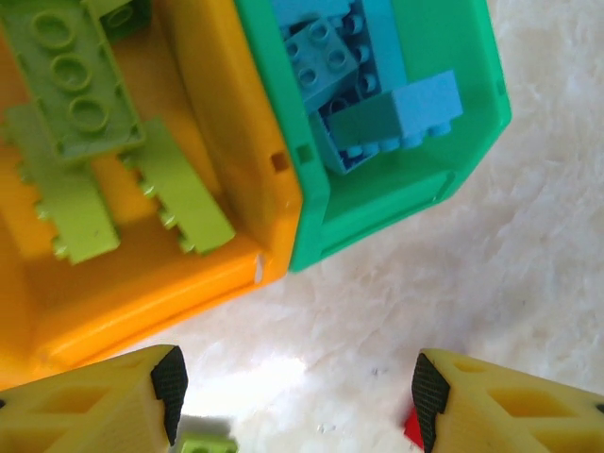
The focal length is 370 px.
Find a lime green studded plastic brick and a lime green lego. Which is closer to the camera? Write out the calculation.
Lime green studded plastic brick: at (58, 41), depth ~ 13.5 cm
Lime green lego: at (190, 208), depth ~ 16.6 cm
Depths: 13.5 < 16.6
Answer: lime green studded plastic brick
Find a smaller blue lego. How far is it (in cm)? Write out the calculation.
Position in the image: (326, 68)
Edges: (298, 32), (337, 94)
Apparent span = sqrt((337 - 298)**2 + (94 - 32)**2) = 73 px
Actual span ~ 3.5 cm
Depth = focal length * actual span / apparent span = 370 * 3.5 / 73 = 17.7 cm
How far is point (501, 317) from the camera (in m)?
0.305
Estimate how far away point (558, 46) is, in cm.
31.3
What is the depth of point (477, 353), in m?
0.296
